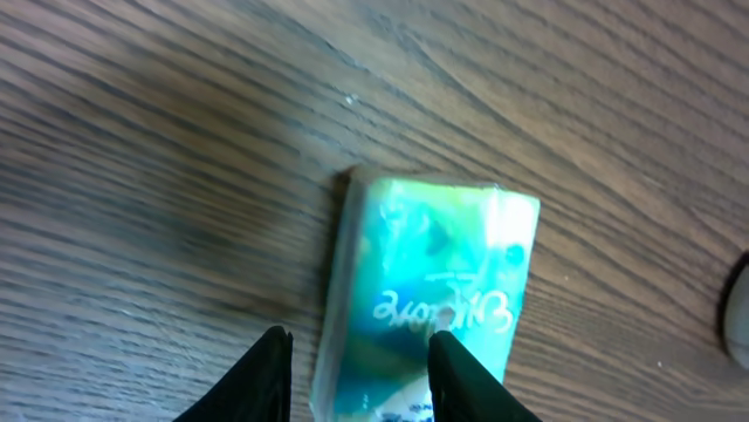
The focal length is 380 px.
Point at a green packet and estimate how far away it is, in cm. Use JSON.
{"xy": [435, 235], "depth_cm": 9.4}
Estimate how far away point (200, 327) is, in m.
0.107
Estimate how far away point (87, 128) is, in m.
0.091
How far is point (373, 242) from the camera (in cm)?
9.1
